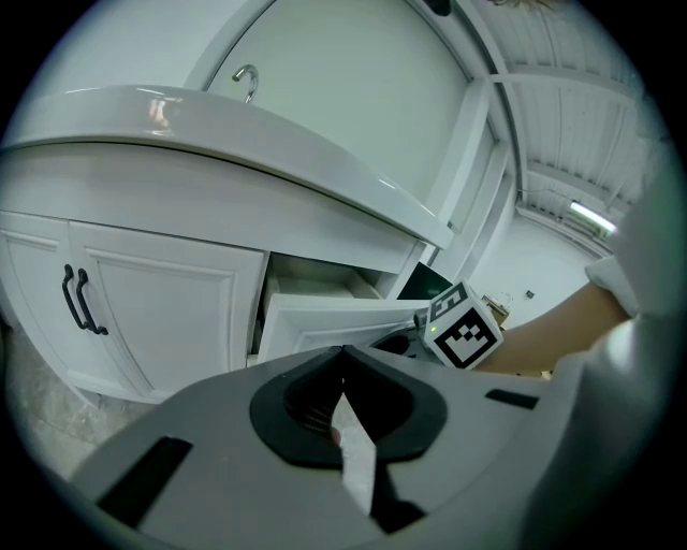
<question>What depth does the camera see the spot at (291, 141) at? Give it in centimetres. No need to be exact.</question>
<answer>12 centimetres</answer>
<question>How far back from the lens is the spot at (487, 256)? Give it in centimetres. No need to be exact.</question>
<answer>213 centimetres</answer>
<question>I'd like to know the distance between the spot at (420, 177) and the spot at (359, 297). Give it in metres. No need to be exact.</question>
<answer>1.08 metres</answer>
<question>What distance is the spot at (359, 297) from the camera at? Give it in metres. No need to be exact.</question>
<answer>0.42 metres</answer>
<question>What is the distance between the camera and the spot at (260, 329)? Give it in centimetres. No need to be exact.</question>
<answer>25 centimetres</answer>
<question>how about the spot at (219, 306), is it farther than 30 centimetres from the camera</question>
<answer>no</answer>
